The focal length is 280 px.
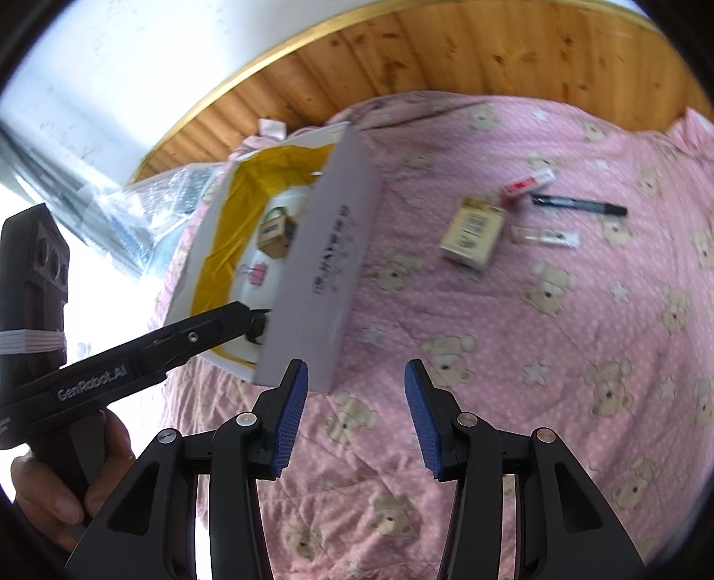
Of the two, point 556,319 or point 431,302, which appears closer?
point 556,319

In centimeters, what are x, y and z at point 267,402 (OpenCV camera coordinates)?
(-3.0, 3.7, 8.8)

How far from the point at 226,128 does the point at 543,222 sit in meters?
0.695

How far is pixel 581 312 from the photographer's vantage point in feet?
0.670

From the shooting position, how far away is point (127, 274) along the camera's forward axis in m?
0.845

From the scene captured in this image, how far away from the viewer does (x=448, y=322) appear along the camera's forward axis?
27.1cm

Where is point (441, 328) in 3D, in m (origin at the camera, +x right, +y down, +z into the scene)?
(0.091, 0.033, 0.273)

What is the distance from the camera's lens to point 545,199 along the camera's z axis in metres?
0.253

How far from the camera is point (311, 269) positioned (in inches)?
10.17

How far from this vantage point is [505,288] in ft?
0.833

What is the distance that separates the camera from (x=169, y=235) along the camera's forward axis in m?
0.794

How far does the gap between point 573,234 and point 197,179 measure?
855 mm

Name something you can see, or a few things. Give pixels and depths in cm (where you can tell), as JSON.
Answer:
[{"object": "black pen", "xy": [580, 204], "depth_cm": 22.6}, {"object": "small cream carton", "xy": [473, 232], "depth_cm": 26.8}, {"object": "clear little packet", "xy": [545, 235]}, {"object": "red-and-white stick", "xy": [529, 183], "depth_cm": 24.2}]

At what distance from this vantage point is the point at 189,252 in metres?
0.350

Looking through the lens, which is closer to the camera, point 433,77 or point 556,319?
point 556,319

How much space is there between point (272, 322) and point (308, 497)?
0.222 m

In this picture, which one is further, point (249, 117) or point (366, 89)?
point (249, 117)

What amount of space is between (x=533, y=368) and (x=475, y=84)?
15.81 inches
